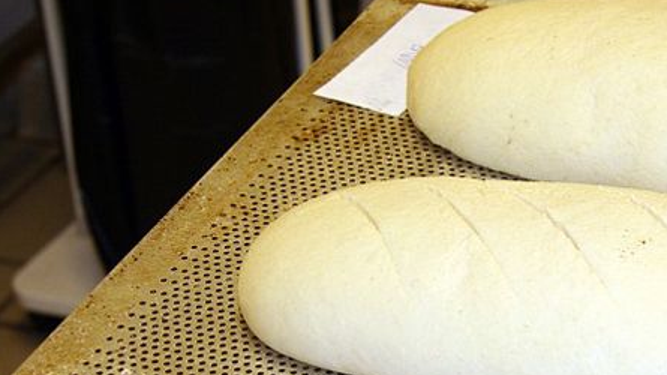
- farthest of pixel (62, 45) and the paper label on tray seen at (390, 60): Pixel (62, 45).
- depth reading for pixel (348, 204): 1.002 m.
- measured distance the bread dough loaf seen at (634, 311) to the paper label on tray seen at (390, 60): 0.280 m.
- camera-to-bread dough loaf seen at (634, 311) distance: 0.934 m.
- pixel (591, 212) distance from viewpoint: 0.978 m.
